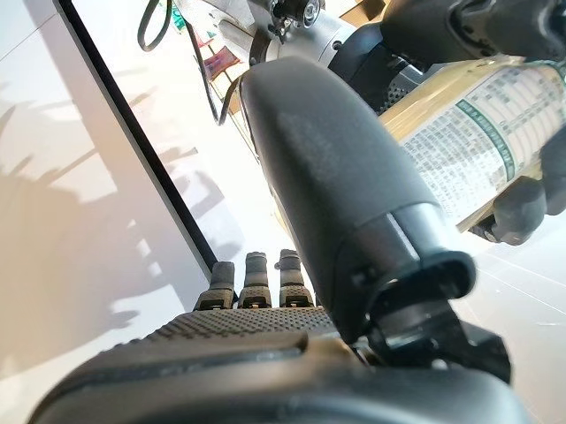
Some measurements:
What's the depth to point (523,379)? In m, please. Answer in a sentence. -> Looking through the camera, point (523,379) is about 0.255 m away.
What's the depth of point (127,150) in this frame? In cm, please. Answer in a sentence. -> Along the camera's viewing axis, point (127,150) is 32.9 cm out.
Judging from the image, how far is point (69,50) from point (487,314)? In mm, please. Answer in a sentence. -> The real-world distance between point (69,50) and point (487,314) is approximately 566 mm.
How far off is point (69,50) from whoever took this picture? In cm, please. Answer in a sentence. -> Point (69,50) lies at roughly 34.4 cm from the camera.
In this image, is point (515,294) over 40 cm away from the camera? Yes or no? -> No.
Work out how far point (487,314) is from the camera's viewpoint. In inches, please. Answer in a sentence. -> Measured from the camera, point (487,314) is 10.1 in away.
